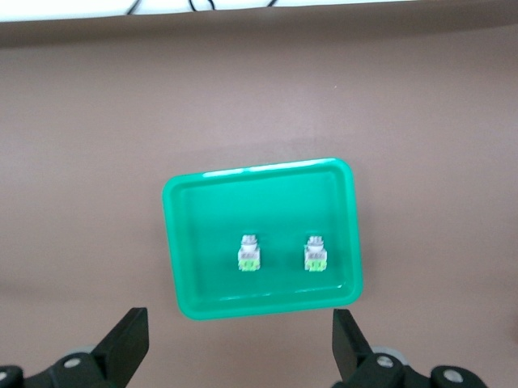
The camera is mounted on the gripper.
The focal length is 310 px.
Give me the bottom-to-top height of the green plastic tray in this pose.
0.029 m

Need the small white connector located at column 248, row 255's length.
0.064 m

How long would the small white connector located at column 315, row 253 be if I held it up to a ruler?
0.061 m

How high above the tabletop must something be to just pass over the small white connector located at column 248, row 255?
0.030 m

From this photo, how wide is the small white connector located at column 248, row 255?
0.037 m

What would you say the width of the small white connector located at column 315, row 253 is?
0.038 m

